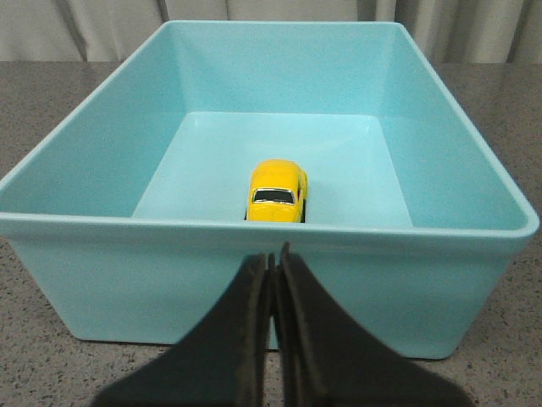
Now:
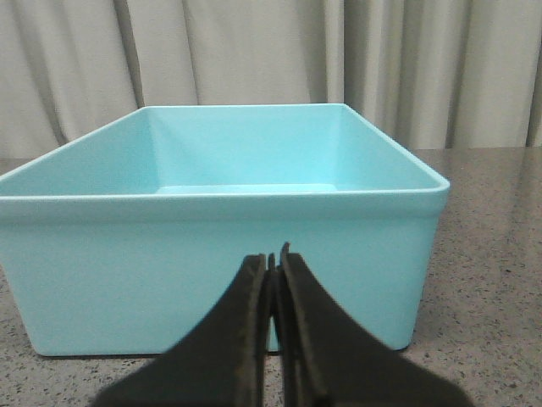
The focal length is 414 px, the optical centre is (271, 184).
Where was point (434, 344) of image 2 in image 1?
[478, 351]
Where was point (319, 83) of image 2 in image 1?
out of view
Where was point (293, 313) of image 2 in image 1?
on the gripper
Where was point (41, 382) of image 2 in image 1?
[80, 371]
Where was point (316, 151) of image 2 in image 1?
[360, 78]
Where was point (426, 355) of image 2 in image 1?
[469, 366]
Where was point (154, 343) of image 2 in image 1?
hidden
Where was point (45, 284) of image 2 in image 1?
[74, 289]
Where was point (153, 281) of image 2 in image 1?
[186, 293]
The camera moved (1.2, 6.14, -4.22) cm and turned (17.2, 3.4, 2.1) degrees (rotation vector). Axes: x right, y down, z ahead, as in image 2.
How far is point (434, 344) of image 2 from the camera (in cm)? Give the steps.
In image 1: (478, 351)
Lens distortion: small
Without the rotation = (478, 351) rotated by (-17.2, -3.4, -2.1) degrees = (493, 503)
Disparity in y = 503 - 344 = 159 px
Pixels from centre = 503 - 184 = 319 px
Depth = (focal length × move down - pixels from centre × move ahead) / disparity = (414 × 6.14 - 319 × (-4.22)) / 159 = (2541.96 - (-1346.18)) / 159 = 3888.14 / 159 = 24.5 cm
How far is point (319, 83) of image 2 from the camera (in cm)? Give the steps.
In image 1: out of view, so can't triangulate
Estimated depth ≈ 67.5 cm
